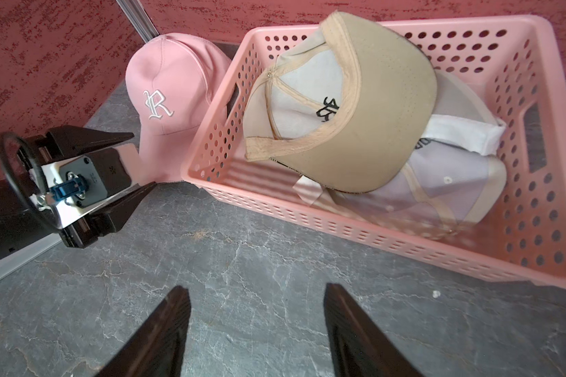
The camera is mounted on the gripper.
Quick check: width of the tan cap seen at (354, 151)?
0.230m
